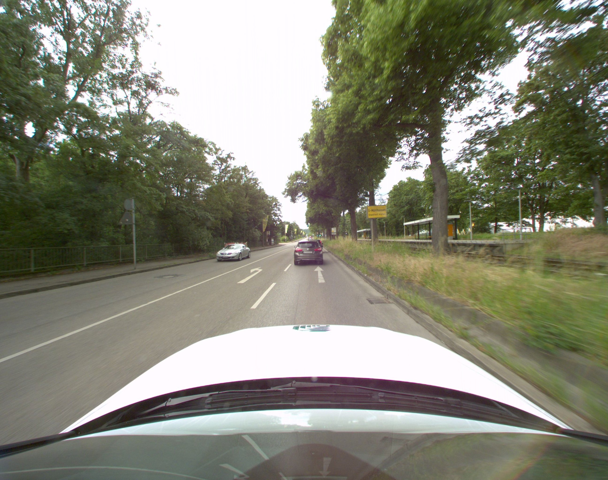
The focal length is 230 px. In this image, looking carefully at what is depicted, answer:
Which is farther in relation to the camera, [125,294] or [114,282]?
[114,282]

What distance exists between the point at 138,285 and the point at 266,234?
174ft

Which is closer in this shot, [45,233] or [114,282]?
[114,282]

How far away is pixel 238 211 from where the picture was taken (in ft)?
109

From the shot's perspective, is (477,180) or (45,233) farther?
(477,180)

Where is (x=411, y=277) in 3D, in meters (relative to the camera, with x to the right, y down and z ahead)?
(2.53, 0.94, 5.57)

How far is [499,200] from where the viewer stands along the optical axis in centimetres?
2591

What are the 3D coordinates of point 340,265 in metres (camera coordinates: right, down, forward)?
(1.82, 1.50, 12.93)

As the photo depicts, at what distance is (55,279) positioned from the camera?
879 cm

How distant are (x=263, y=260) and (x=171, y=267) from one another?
19.6 feet

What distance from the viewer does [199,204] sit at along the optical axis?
20336 mm

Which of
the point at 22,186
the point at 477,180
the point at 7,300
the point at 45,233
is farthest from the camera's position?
the point at 477,180

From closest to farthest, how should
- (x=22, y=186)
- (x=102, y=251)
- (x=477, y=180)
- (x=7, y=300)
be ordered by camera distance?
(x=7, y=300) → (x=22, y=186) → (x=102, y=251) → (x=477, y=180)

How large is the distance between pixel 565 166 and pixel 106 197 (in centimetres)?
2783

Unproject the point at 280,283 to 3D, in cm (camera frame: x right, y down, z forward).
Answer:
(-96, 156, 803)

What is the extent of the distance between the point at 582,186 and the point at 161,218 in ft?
106

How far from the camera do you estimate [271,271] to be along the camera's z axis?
1114 centimetres

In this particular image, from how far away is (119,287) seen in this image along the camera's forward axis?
25.6ft

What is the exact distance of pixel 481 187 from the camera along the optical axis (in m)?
28.5

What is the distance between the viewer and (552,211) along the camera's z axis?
24678mm

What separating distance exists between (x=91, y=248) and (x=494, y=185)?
3467 cm

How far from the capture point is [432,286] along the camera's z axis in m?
4.64

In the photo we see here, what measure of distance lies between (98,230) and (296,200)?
16835mm
